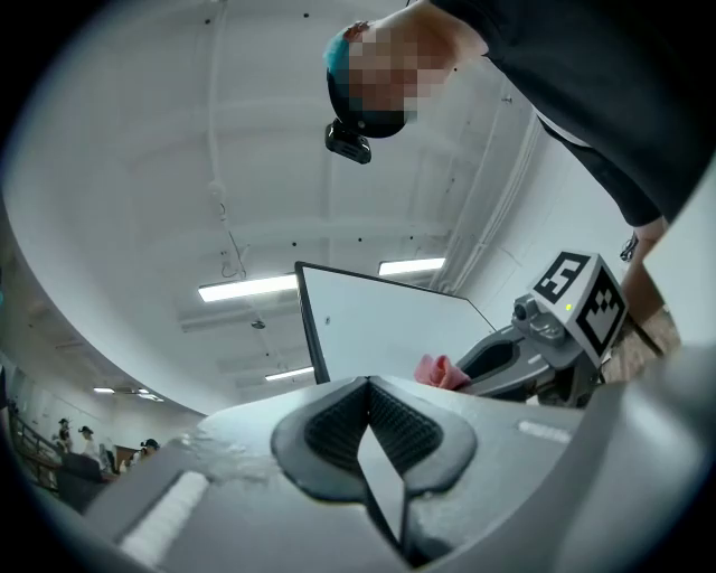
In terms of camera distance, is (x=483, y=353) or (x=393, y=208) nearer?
(x=483, y=353)

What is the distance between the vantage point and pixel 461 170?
2.478 metres

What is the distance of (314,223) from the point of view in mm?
2258

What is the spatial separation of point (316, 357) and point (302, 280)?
0.719ft

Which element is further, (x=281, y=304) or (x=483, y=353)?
(x=281, y=304)

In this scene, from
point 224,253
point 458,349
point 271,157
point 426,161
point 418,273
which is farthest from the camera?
point 418,273

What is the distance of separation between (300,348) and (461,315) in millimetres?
3505

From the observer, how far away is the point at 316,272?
19.00 inches

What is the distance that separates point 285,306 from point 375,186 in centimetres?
232.6

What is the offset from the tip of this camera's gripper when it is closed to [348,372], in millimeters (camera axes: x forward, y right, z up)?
(179, -34, -95)

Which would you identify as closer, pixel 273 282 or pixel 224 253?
pixel 273 282

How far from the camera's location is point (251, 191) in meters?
1.681

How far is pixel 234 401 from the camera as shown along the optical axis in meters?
3.044

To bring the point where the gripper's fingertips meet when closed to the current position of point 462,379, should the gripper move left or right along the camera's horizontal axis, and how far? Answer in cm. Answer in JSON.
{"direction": "right", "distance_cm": 9.3}

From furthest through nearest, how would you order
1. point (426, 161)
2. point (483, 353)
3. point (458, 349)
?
point (426, 161), point (458, 349), point (483, 353)

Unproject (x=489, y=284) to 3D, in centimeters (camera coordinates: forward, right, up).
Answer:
(286.1, 246.6, 10.5)

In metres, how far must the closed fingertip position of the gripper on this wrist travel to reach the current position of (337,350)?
0.223

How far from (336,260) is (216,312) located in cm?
219.3

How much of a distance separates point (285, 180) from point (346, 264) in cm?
159.3

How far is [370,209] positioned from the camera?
2.452m

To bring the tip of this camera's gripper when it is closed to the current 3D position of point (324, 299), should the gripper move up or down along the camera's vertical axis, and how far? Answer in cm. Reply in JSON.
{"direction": "up", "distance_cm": 3.0}

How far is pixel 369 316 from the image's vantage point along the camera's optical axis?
0.446 meters

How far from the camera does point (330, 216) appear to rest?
7.523ft

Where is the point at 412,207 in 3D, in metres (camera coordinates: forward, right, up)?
(2.672, 0.845, 1.416)

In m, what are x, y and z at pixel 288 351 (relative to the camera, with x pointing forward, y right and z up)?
(3.445, -1.651, -1.368)

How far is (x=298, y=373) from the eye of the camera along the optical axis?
3214mm

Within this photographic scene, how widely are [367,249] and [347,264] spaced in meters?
0.441
